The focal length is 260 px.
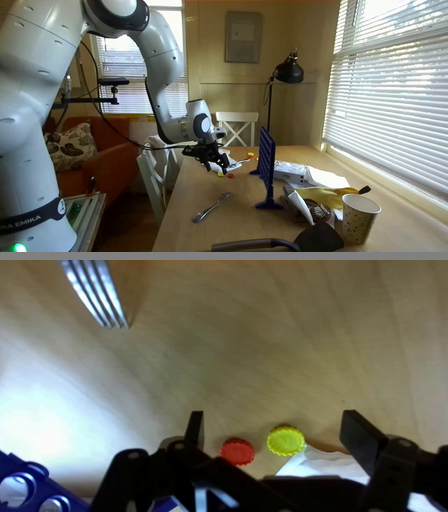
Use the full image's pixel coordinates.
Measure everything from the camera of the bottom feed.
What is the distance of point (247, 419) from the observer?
0.719 feet

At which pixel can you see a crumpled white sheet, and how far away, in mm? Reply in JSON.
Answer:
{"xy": [325, 462], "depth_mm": 217}

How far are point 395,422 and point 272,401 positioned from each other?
3.89 inches

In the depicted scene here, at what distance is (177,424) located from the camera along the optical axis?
0.764 feet

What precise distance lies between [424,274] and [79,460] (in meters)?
0.338

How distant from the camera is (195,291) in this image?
0.162 metres

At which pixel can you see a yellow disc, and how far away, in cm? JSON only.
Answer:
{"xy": [285, 441], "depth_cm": 22.2}

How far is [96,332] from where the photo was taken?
0.618 feet

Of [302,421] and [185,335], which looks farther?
[302,421]

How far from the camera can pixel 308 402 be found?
0.661 feet

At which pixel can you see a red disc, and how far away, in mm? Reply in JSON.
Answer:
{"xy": [237, 452], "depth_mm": 239}

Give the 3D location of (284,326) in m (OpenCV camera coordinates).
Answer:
(0.039, -0.040, 0.169)

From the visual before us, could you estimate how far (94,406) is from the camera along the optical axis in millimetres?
233

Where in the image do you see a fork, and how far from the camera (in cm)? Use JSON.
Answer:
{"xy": [94, 292], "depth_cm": 15.6}

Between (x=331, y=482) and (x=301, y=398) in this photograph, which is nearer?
(x=331, y=482)

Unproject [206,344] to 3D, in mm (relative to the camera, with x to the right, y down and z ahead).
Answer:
(-14, -31, 183)

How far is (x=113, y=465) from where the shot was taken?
100 mm

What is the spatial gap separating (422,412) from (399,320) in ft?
0.272

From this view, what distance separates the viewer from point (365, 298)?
153 mm

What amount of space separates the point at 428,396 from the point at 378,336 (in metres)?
0.065

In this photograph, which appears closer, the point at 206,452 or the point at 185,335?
the point at 185,335
